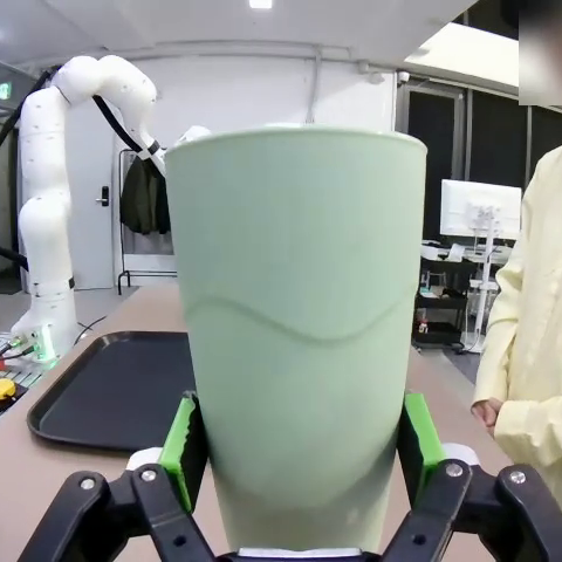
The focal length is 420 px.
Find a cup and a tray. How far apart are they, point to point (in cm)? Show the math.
Cup: pixel (297, 219), depth ≈ 9.0 cm
Tray: pixel (116, 398), depth ≈ 50.2 cm
Difference in the image plane ≈ 27.3 cm
Depth difference = 50.2 − 9.0 = 41.2 cm
Total distance = √(difference in the image plane² + depth difference²) = √(27.3² + 41.2²) = 49.4 cm
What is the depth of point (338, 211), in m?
0.09
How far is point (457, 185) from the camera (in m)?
2.82
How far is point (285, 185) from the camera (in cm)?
8.8
